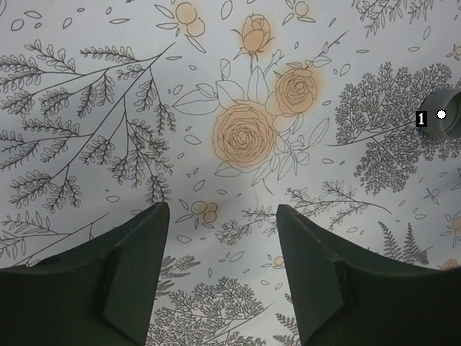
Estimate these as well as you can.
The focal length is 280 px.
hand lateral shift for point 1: Right by 137 mm.
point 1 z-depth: 176 mm.
